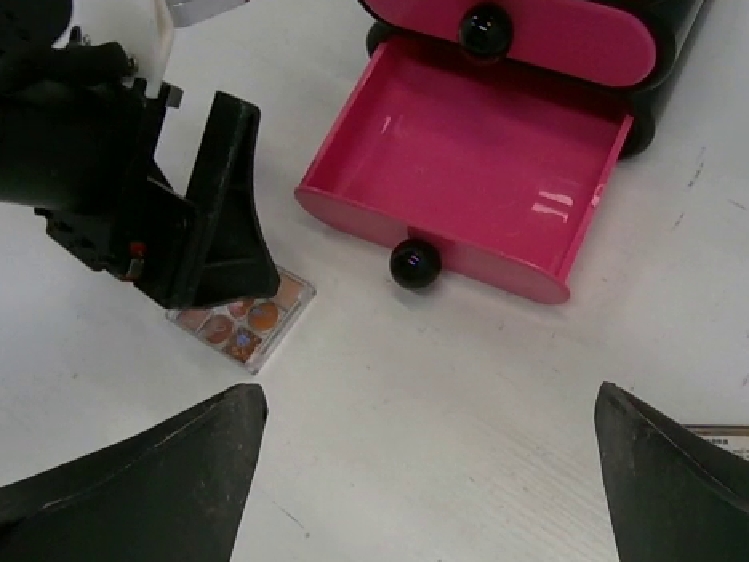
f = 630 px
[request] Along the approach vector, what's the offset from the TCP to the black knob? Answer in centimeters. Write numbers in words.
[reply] seventeen centimetres
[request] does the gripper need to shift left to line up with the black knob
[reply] yep
